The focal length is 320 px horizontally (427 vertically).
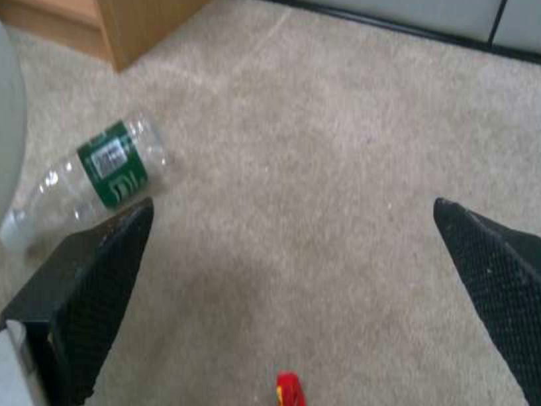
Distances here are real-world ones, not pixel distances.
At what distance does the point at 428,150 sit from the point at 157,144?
0.332 metres

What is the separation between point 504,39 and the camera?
1.739 ft

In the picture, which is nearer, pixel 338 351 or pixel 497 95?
pixel 338 351

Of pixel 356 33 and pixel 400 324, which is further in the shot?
pixel 356 33

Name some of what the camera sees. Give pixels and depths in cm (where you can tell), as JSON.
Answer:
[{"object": "tiny red scrap", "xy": [289, 391], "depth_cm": 24.5}, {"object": "green-labelled clear bottle", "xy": [97, 177]}]

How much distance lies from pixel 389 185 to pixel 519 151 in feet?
0.578

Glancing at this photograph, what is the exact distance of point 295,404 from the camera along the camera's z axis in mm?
245

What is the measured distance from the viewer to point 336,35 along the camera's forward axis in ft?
1.935

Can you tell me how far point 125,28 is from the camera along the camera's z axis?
21.30 inches

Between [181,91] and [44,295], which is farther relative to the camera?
[181,91]

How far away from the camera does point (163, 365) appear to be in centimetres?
26.4

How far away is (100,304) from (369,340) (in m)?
0.230

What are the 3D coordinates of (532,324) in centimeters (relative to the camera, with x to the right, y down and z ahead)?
(6.5, 2.3, 8.1)

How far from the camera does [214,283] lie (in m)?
0.302

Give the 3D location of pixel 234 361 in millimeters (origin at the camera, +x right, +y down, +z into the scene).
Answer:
(-30, 97, 263)

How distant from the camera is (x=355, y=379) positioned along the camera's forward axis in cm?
25.2

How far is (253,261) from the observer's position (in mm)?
314

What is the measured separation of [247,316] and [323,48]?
0.412 meters
